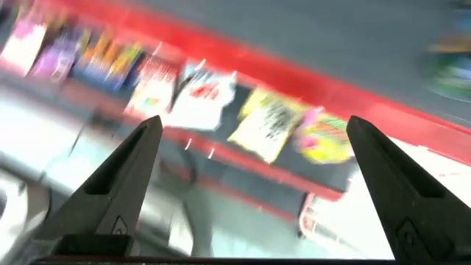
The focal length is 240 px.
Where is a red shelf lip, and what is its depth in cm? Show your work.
Location: (409, 125)
Opposite edges: (255, 81), (266, 52)
Size in the image = √((266 − 255)² + (81 − 52)²) = 31 px
Physical size ≈ 3.4 cm
Distance from the camera = focal length × physical size ÷ size in the image = 240 × 3.4 ÷ 31 = 26.3 cm
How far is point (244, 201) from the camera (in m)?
1.02
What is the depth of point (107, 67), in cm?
71.4
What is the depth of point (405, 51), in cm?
27.1
